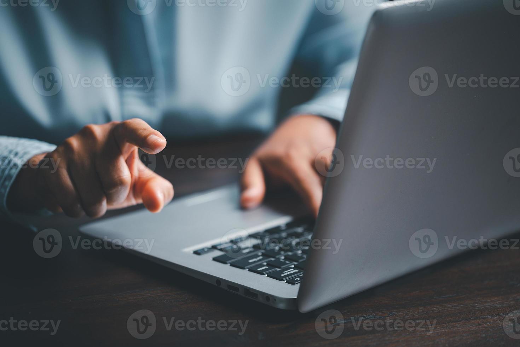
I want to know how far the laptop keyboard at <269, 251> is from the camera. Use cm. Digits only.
61.7

